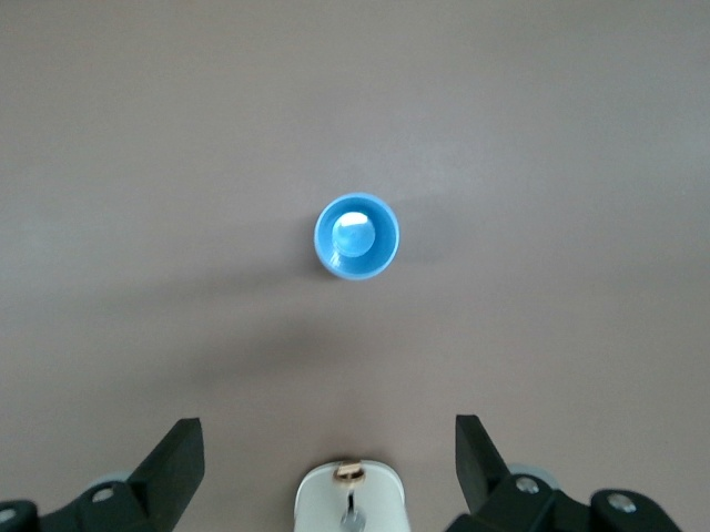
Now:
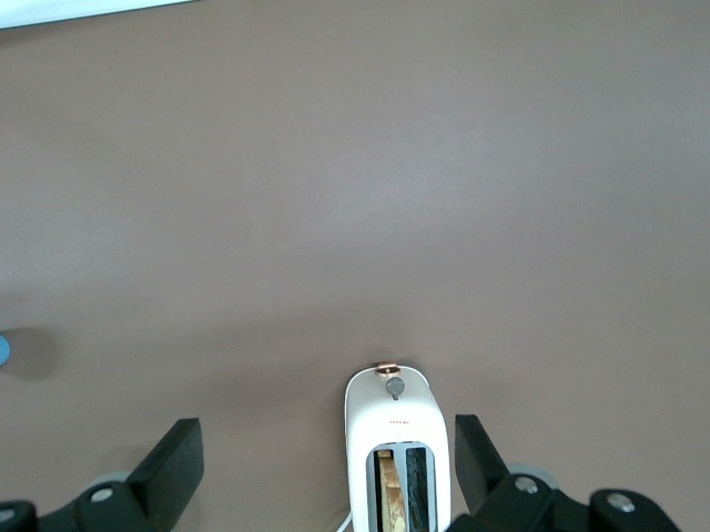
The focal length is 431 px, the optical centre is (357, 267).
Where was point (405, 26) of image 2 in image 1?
[383, 29]
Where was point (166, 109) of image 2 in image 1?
[67, 128]
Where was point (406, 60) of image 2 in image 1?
[383, 74]
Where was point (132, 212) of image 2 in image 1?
[23, 261]
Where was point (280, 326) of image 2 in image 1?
[215, 409]
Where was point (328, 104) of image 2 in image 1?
[281, 129]
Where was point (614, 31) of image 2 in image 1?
[650, 46]
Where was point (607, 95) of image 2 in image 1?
[638, 128]
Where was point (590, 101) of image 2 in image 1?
[616, 135]
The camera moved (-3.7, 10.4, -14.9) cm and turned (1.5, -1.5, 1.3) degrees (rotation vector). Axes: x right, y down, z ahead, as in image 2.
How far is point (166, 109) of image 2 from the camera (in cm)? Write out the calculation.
In image 1: (67, 128)
Lens distortion: small
With the camera's turn undone = (67, 128) rotated by (-1.5, 1.5, -1.3) degrees = (82, 149)
Parallax in x = 82 - 166 = -84 px
Pixels from centre = 82 - 357 = -275 px
Depth = (focal length * move right - pixels from centre * move ahead) / parallax = (431 * (-3.7) - (-275) * (-14.9)) / (-84) = (-1594.7 - 4097.5) / (-84) = -5692.2 / (-84) = 67.8 cm
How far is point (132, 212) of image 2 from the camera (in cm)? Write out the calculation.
In image 1: (23, 261)
Lens distortion: small
With the camera's turn undone = (23, 261) rotated by (-1.5, 1.5, -1.3) degrees = (41, 280)
Parallax in x = 41 - 132 = -91 px
Pixels from centre = 41 - 357 = -316 px
Depth = (focal length * move right - pixels from centre * move ahead) / parallax = (431 * (-3.7) - (-316) * (-14.9)) / (-91) = (-1594.7 - 4708.4) / (-91) = -6303.1 / (-91) = 69.3 cm
